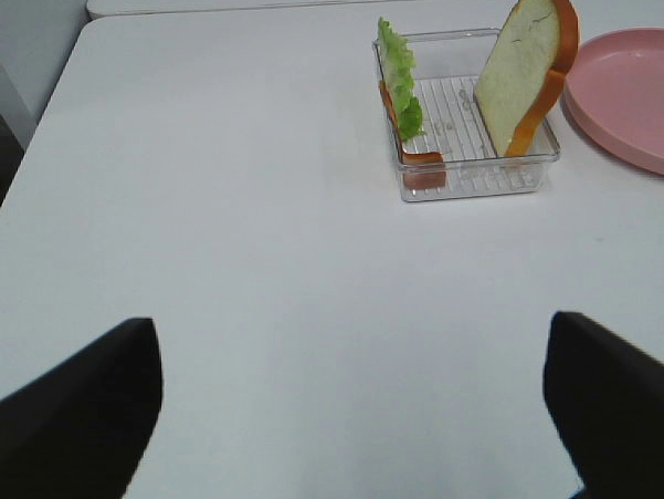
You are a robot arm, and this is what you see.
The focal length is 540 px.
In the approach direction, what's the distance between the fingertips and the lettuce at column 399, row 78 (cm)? about 38.3 centimetres
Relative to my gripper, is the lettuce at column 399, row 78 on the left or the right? right
